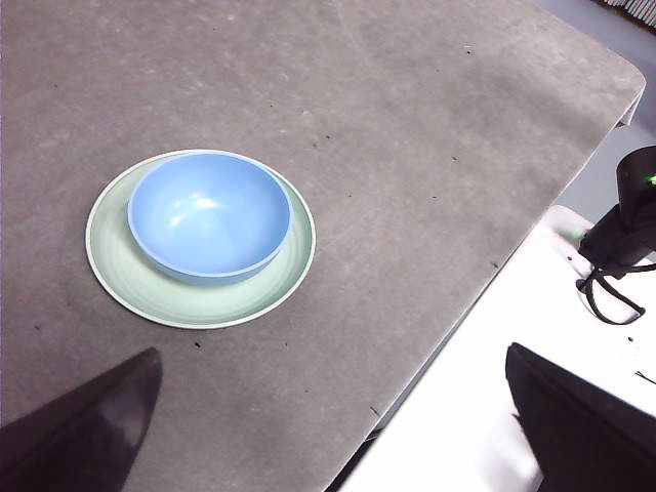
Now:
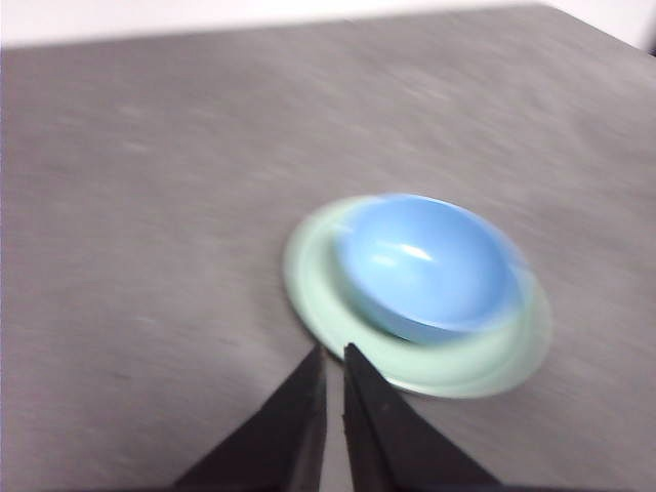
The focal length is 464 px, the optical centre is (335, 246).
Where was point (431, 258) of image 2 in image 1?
[221, 205]
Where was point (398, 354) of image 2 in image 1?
[199, 298]
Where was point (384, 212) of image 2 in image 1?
[169, 171]
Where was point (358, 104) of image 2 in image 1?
[142, 39]
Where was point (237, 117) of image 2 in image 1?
[5, 77]
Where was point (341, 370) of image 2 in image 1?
[150, 324]
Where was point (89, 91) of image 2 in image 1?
out of view
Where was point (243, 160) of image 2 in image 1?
[20, 129]
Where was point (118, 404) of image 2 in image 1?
out of view
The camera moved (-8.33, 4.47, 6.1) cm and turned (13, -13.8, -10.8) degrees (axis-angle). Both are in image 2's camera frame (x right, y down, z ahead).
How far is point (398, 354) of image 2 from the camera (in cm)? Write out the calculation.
Match in image 1: (199, 298)
Lens distortion: small
With the camera's turn undone = (199, 298) rotated by (-13, 13.8, 10.8) degrees = (294, 388)
Disparity in x = 294 - 398 = -104 px
Pixels from centre = 294 - 335 = -41 px
Depth = (focal length × move right - pixels from centre × move ahead) / disparity = (464 × (-8.33) - (-41) × 6.1) / (-104) = (-3865.12 - (-250.1)) / (-104) = -3615.02 / (-104) = 34.8 cm
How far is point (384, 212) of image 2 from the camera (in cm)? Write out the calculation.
Match in image 1: (169, 171)
Lens distortion: small
With the camera's turn undone = (169, 171) rotated by (-13, 13.8, 10.8) degrees = (295, 260)
Disparity in x = 295 - 384 = -89 px
Pixels from centre = 295 - 335 = -40 px
Depth = (focal length × move right - pixels from centre × move ahead) / disparity = (464 × (-8.33) - (-40) × 6.1) / (-89) = (-3865.12 - (-244)) / (-89) = -3621.12 / (-89) = 40.7 cm
